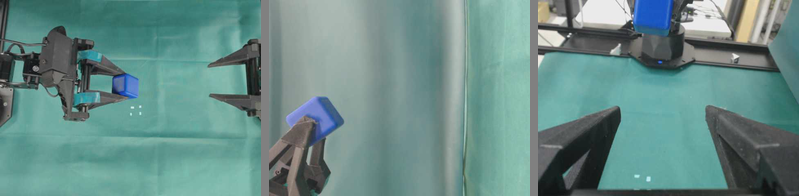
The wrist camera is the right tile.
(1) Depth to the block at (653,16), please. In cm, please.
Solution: 27.8 cm
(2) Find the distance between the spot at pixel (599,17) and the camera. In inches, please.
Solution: 38.8 in
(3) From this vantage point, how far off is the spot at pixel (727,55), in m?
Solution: 0.816 m
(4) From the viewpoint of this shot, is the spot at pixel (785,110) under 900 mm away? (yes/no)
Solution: yes
